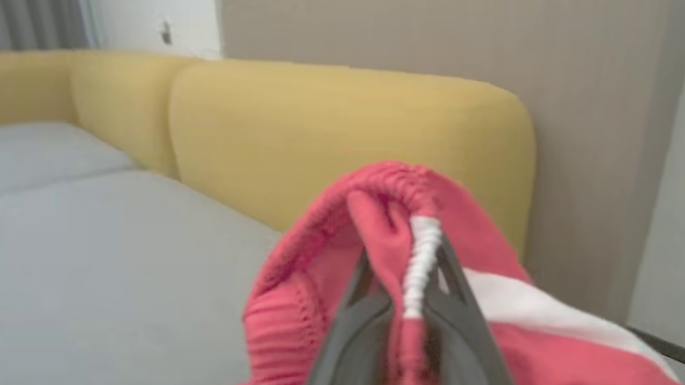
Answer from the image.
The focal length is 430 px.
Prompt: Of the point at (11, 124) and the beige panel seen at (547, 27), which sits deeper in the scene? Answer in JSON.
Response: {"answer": "point at (11, 124)"}

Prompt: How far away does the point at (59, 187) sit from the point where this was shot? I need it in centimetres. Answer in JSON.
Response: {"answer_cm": 127.9}

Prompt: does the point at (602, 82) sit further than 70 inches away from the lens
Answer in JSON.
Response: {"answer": false}

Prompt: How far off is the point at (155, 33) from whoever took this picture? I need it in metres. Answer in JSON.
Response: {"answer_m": 2.222}

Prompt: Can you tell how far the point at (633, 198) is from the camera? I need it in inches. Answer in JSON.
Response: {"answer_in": 29.0}

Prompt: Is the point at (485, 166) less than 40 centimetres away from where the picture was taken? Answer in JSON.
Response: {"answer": false}

